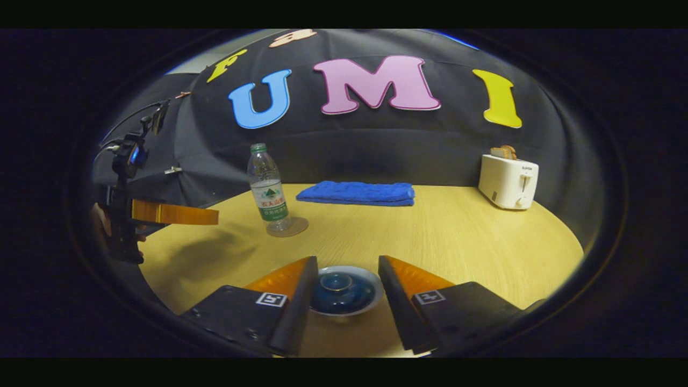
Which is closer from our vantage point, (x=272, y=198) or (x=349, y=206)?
(x=272, y=198)

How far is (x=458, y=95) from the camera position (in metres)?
0.361

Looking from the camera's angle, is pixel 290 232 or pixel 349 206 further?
pixel 349 206

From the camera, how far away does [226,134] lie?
618 millimetres

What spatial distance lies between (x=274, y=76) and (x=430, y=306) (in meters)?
0.770

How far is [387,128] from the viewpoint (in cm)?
49.6

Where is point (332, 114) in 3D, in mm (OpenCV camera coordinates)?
(-41, -314, 509)

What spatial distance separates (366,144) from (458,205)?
1.165 feet

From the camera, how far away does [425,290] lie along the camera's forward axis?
0.266ft

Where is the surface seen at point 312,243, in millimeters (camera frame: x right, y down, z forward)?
(-60, 94, 303)

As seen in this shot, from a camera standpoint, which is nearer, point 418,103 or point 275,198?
point 275,198

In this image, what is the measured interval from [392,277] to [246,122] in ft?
2.526

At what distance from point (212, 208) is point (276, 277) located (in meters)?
0.648

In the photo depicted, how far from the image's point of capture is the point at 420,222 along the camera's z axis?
0.333m

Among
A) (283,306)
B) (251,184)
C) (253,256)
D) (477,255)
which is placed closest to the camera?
(283,306)

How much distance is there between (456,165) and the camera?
491 mm

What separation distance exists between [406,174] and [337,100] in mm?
369

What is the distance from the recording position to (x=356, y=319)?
137 millimetres

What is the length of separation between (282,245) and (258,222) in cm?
15.3

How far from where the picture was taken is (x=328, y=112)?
1.651 ft

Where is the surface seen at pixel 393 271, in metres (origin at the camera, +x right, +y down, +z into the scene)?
(0.036, 0.061, 0.113)

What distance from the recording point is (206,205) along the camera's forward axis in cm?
62.2

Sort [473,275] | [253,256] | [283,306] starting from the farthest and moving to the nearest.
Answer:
[253,256] > [473,275] > [283,306]
